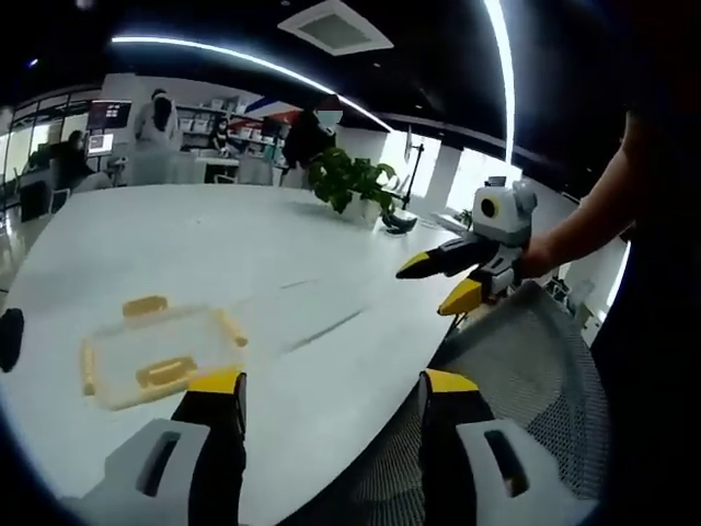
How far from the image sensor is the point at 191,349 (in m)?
0.199

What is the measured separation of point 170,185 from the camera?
798 millimetres

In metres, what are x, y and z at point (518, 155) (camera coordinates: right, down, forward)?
(4.196, -2.645, 3.867)

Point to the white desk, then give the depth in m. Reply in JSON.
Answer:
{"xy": [274, 253], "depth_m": 0.471}

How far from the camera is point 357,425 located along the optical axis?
0.599ft

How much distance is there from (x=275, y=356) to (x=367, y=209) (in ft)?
2.476

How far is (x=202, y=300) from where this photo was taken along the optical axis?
27.4cm

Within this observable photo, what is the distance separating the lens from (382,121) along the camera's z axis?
16.973 feet

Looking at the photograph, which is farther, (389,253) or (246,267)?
(389,253)

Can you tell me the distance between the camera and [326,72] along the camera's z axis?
11.725 ft

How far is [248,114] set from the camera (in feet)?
13.668

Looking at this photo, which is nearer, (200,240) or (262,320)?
(262,320)

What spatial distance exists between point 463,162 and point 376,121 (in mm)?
2494

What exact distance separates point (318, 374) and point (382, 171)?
829 mm

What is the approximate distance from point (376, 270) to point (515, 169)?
233.19 inches

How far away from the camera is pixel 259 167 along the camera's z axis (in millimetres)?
2437

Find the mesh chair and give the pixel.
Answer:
(526, 350)

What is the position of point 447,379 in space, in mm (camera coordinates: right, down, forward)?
(52, 56, 97)

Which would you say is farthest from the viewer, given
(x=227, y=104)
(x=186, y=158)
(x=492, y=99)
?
(x=227, y=104)
